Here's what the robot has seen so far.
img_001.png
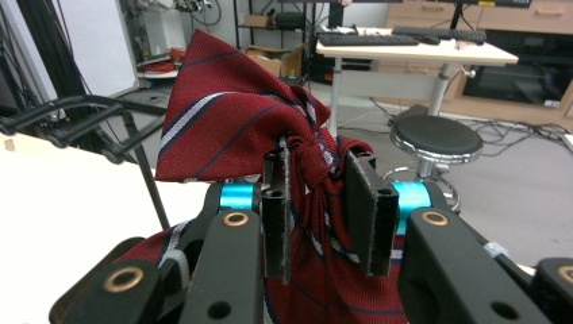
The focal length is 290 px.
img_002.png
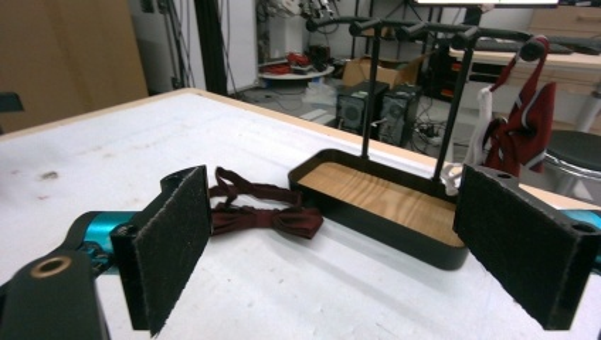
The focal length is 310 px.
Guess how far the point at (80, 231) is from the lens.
roughly 6.8cm
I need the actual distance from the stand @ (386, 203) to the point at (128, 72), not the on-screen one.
roughly 194.0cm
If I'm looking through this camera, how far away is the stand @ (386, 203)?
roughly 34.3cm
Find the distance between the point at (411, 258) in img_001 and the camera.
roughly 6.6cm
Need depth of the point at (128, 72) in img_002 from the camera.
roughly 181.0cm
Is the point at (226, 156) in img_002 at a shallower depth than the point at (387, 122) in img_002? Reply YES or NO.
YES
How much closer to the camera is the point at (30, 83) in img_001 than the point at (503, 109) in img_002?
58.7cm
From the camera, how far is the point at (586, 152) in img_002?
roughly 96.2cm
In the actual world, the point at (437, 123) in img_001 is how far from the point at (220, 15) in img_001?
roughly 257.4cm
